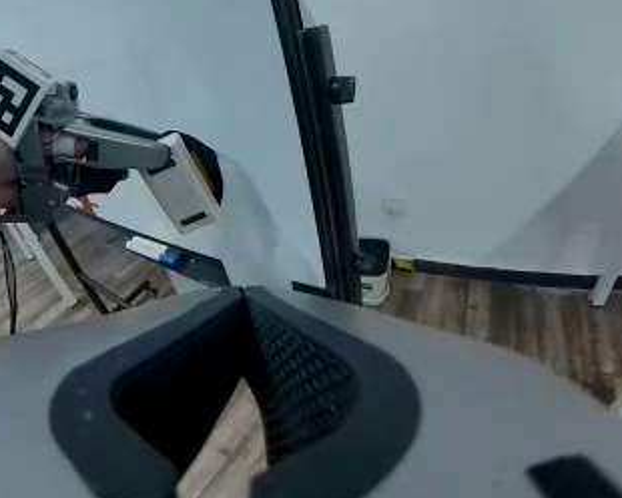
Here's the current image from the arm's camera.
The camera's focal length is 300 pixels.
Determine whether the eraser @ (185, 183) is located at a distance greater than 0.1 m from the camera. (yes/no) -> Yes.
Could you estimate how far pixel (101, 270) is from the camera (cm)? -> 178.6
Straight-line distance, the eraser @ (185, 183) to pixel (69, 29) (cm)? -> 36.3
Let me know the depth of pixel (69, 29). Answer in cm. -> 29.0
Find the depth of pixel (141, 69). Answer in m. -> 0.295
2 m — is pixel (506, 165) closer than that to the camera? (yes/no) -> Yes.
